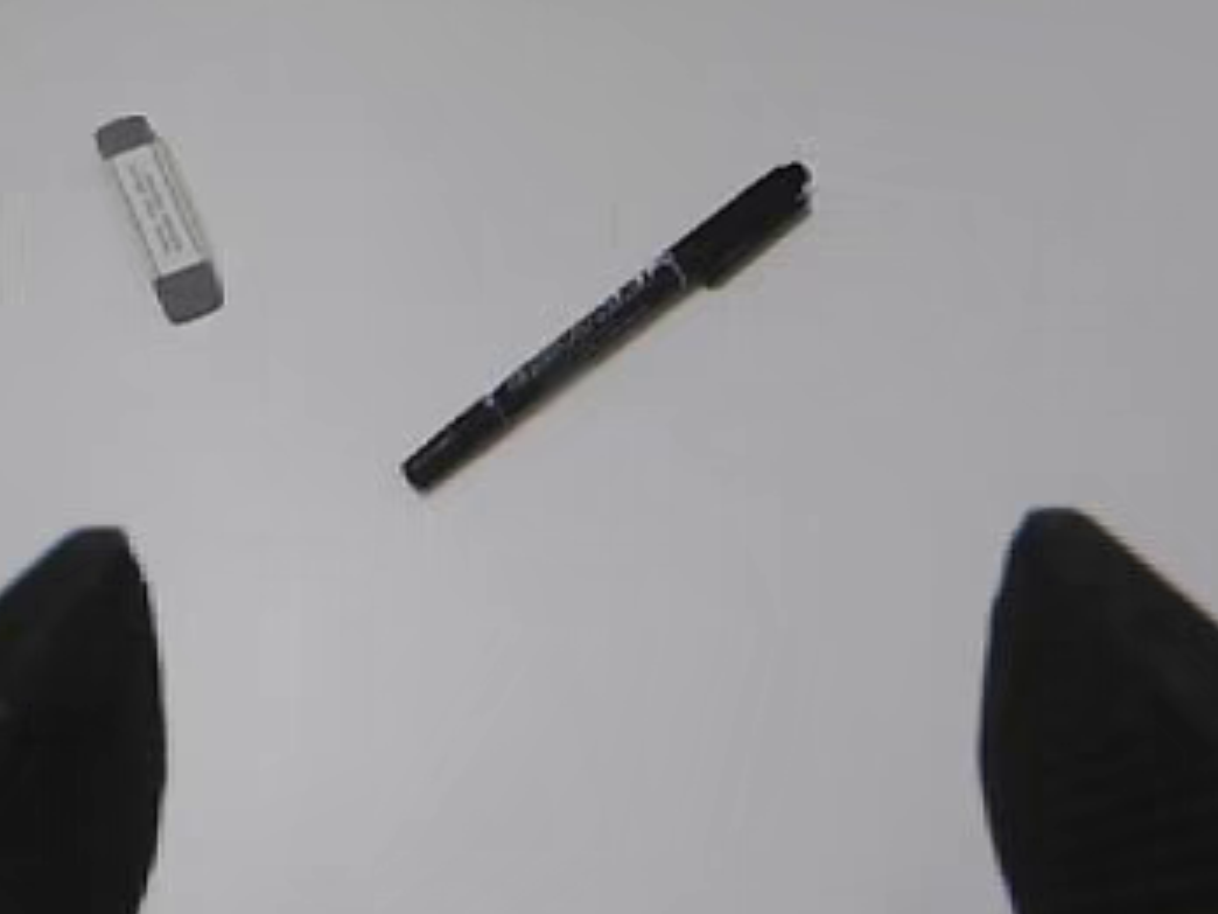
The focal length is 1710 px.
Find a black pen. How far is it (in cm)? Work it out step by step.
Pixel: (701, 264)
Edges: (417, 486), (810, 176)
Size in the image = √((810 − 417)² + (486 − 176)²) = 501 px
Real size ≈ 13.4 cm
Depth = focal length × real size / size in the image = 1710 × 13.4 / 501 = 45.7 cm
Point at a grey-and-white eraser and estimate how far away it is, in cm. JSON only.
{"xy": [141, 159], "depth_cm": 46.7}
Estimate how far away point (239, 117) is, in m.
0.49
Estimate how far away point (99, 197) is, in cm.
47.2
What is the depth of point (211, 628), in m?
0.40
